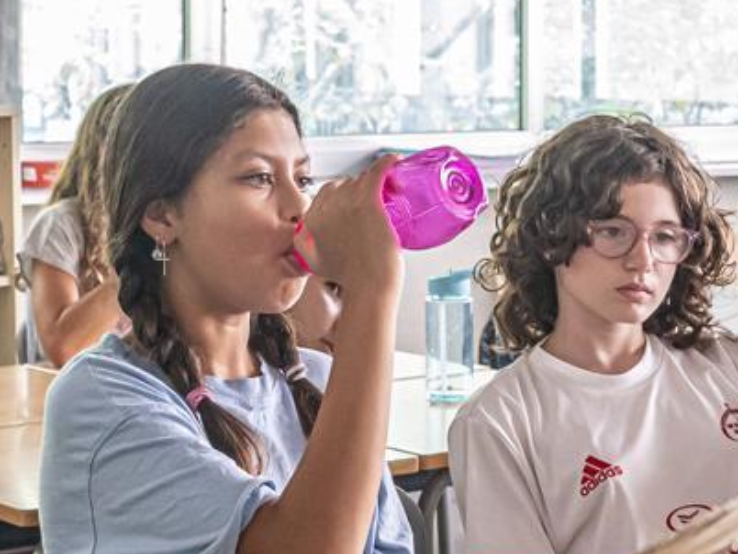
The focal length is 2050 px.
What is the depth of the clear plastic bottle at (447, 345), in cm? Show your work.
Opposite edges: (451, 270), (450, 404)
True size ≈ 21.8 cm
Size in pixels = √((451 - 450)² + (404 - 270)²) = 134 px
Depth = focal length · true size / size in pixels = 2050 · 21.8 / 134 = 333.5 cm
